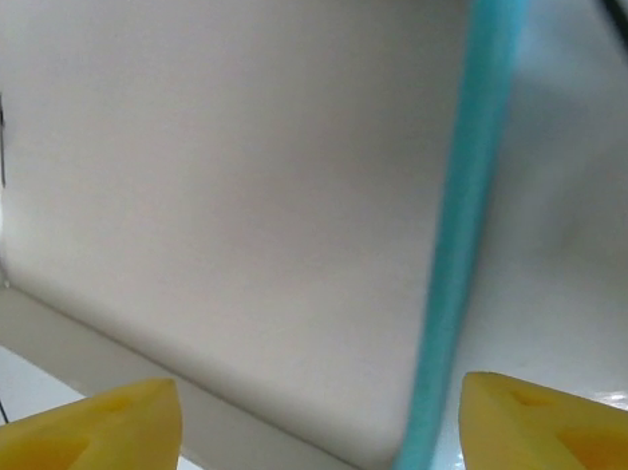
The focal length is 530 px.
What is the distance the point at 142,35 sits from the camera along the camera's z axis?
164 mm

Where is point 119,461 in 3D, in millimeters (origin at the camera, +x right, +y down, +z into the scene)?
(-25, 29, 69)

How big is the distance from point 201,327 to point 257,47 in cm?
9.1

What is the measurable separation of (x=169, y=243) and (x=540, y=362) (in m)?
0.117

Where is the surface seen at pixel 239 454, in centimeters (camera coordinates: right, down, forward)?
(-2.2, 6.5, 16.0)

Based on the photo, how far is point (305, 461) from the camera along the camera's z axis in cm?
15.8

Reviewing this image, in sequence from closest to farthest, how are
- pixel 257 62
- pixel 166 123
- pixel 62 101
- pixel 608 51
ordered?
1. pixel 608 51
2. pixel 257 62
3. pixel 166 123
4. pixel 62 101

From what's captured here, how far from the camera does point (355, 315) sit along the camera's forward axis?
144 millimetres

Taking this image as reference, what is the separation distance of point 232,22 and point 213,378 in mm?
113

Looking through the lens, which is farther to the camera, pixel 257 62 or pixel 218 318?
pixel 218 318

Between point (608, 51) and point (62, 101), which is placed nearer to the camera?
point (608, 51)

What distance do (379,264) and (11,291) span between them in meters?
0.185

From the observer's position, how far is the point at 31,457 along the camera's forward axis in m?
0.072

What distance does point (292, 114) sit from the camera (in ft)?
0.464

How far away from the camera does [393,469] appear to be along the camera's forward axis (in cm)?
14.7

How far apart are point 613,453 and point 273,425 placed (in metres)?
0.112

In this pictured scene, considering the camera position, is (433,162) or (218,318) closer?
(433,162)

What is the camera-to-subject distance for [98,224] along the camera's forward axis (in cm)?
19.5

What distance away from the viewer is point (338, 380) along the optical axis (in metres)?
0.152

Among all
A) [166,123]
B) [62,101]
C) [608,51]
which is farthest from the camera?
[62,101]

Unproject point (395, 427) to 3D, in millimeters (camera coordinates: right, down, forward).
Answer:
(22, 52, 145)

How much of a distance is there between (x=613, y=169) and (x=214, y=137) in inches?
4.12

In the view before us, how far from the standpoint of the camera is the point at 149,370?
194mm
